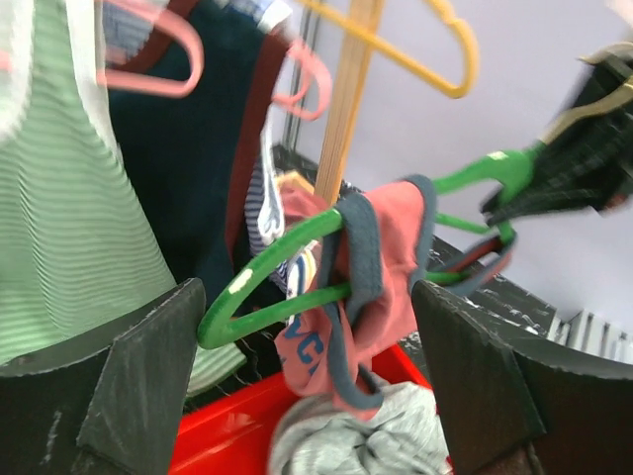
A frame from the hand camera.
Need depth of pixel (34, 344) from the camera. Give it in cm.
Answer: 42.3
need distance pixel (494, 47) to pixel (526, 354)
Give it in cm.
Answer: 67.9
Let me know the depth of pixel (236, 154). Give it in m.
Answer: 0.306
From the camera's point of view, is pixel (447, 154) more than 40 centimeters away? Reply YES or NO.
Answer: YES.
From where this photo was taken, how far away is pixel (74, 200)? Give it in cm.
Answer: 28.7
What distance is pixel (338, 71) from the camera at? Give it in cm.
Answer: 55.7
